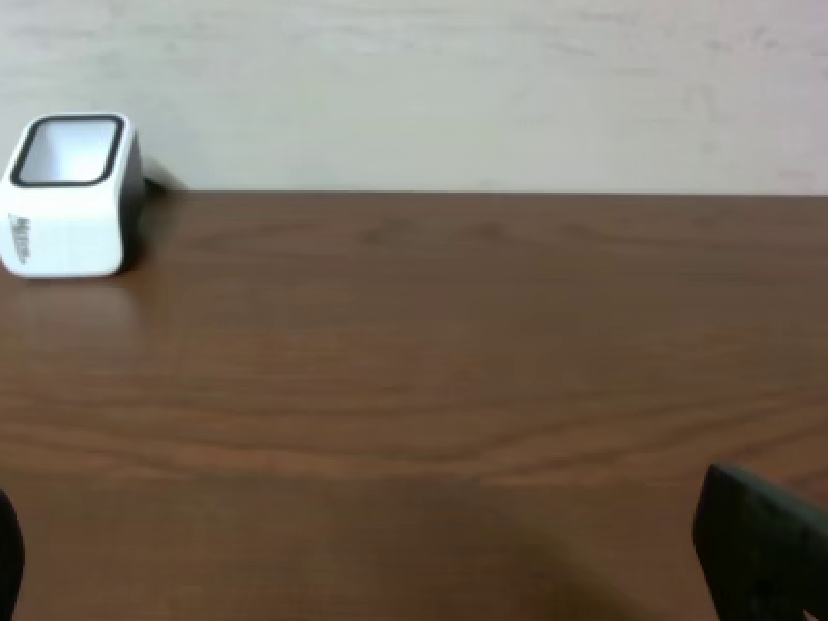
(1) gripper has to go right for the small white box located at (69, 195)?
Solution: no
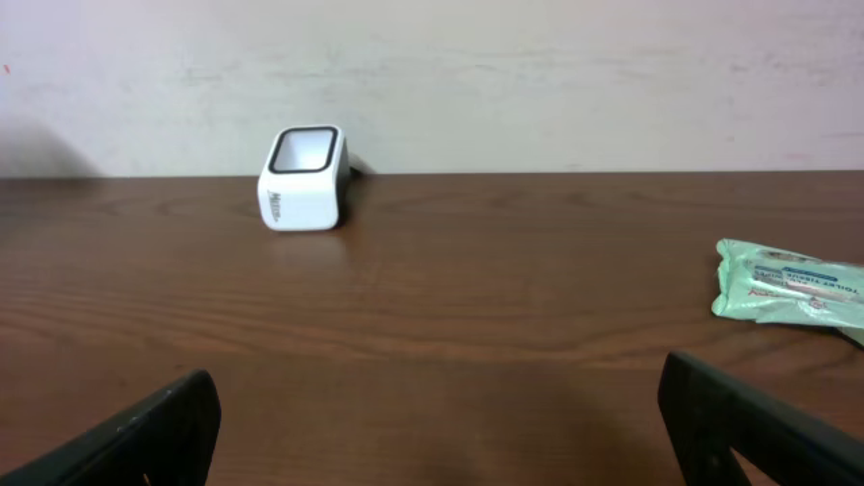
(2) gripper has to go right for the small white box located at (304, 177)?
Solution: no
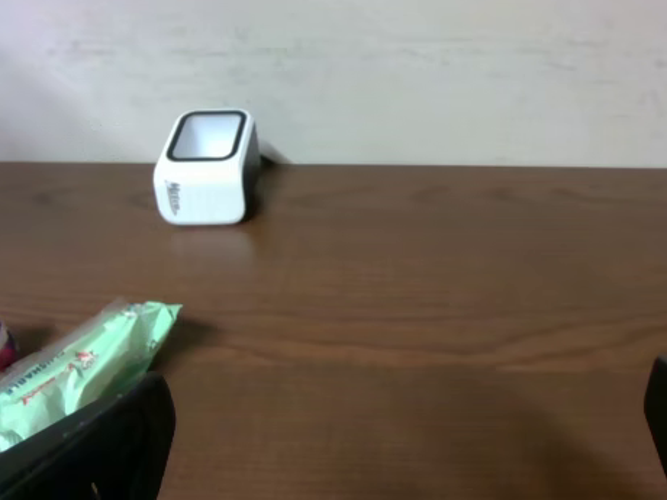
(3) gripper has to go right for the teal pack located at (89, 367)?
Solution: no
